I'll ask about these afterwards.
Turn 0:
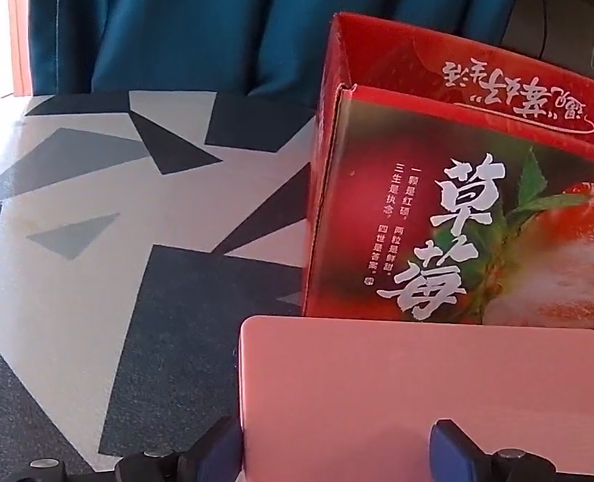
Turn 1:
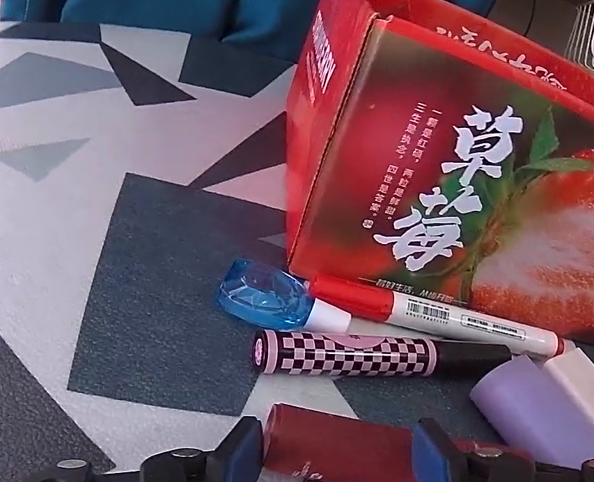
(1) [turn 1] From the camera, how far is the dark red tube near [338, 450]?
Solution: 15.1 cm
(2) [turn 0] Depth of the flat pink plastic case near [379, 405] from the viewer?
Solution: 16.4 cm
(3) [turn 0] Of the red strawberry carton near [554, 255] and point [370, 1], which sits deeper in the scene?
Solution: point [370, 1]
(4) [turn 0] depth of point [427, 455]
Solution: 14.8 cm
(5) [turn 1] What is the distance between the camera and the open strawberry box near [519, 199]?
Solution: 22.1 cm
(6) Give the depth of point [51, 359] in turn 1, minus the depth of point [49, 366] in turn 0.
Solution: -4.7 cm
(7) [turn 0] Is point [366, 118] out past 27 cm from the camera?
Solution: no
